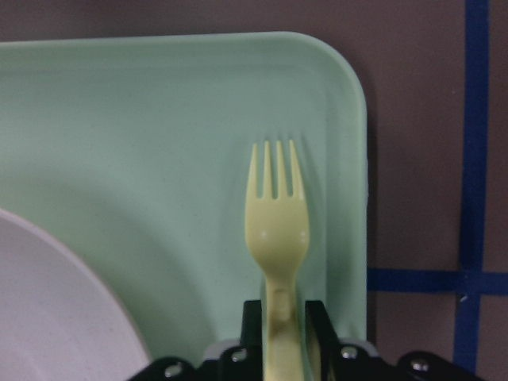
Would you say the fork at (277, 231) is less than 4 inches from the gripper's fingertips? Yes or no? Yes.
